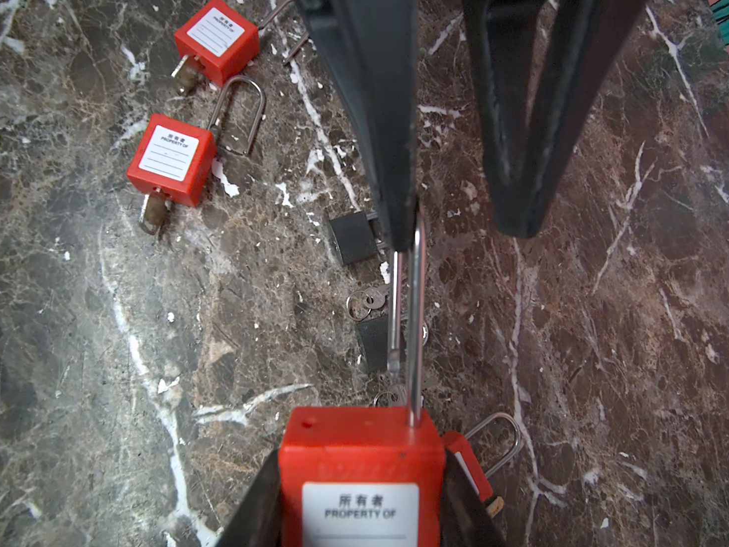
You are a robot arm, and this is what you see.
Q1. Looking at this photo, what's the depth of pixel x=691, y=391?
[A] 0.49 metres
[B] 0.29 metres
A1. B

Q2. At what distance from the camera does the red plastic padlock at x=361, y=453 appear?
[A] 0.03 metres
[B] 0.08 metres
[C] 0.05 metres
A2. B

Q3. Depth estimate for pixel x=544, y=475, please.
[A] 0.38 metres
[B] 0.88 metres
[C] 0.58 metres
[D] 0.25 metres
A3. D

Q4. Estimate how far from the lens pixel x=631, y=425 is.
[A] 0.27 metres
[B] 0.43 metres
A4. A

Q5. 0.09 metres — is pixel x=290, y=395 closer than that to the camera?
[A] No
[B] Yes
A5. A

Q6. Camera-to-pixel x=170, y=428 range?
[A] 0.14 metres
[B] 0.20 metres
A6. B

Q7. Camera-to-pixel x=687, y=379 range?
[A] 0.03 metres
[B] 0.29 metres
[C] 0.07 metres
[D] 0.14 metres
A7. B

